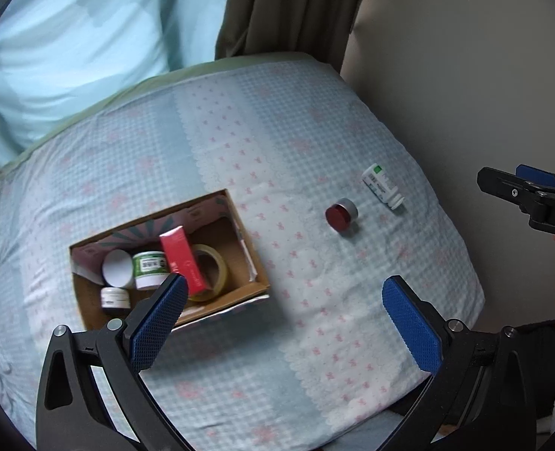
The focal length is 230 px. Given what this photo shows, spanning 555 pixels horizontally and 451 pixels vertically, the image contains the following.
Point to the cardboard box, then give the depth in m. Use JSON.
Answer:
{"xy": [166, 266], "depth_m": 0.348}

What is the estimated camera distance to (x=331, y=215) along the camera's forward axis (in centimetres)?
44.1

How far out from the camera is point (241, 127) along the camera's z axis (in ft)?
1.669

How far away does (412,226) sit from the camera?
0.471 metres

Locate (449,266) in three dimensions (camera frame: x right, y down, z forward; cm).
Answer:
(41.9, 10.9, 44.5)

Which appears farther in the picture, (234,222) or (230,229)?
(230,229)

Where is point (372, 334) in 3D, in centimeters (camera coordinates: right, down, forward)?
(17.8, 21.3, 38.1)

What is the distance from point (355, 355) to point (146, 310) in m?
0.405

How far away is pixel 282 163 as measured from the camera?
489mm

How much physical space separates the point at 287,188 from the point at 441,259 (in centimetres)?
40.6

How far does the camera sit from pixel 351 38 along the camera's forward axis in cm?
64.2

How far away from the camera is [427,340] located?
65mm

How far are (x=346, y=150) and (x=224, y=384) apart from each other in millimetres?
560

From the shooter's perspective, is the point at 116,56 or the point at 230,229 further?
the point at 116,56

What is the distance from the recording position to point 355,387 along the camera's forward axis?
341 millimetres

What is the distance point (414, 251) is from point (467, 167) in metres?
0.345

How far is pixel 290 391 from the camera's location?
334mm

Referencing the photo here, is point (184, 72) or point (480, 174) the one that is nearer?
point (480, 174)
